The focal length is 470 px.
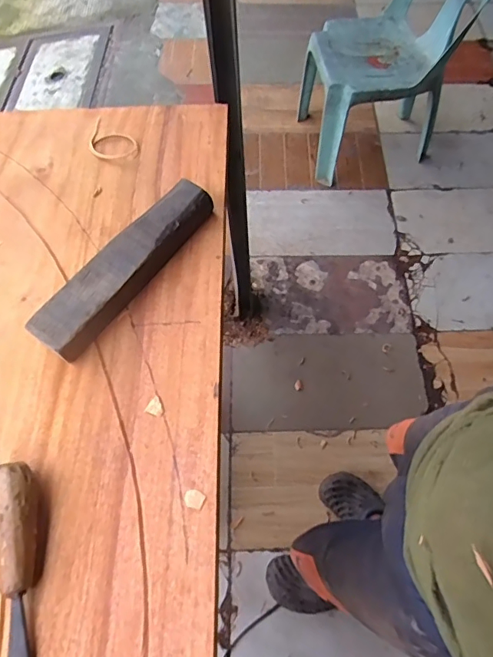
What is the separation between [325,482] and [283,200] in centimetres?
102.5

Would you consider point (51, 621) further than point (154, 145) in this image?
No

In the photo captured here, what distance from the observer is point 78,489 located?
1.622 ft

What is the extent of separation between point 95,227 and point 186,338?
0.682 feet

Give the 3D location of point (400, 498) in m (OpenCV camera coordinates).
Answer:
(0.196, 0.213, 0.610)

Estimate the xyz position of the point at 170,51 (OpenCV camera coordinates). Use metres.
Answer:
(-0.340, -1.233, 2.015)

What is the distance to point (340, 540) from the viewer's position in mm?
783

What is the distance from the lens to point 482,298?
5.078 feet

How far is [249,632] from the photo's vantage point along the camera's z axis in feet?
4.00

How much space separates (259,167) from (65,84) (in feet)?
3.34

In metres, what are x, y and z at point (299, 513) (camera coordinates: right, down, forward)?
(0.146, 0.498, 1.329)

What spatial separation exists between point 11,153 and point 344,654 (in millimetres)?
1283

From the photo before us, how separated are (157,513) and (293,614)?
0.93 meters

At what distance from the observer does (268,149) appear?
6.007 feet

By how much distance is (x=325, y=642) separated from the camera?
1204 mm

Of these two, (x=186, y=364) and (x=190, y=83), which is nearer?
(x=186, y=364)

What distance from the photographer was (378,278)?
161.5 centimetres

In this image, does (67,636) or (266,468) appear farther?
(266,468)

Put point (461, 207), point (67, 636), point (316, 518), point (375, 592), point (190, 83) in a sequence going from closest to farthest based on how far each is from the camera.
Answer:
1. point (67, 636)
2. point (375, 592)
3. point (316, 518)
4. point (461, 207)
5. point (190, 83)

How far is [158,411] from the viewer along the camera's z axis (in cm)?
51.8

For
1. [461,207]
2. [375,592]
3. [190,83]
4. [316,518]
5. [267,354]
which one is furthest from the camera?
[190,83]

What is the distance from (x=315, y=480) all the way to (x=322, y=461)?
0.179 ft

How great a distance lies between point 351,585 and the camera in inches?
27.21
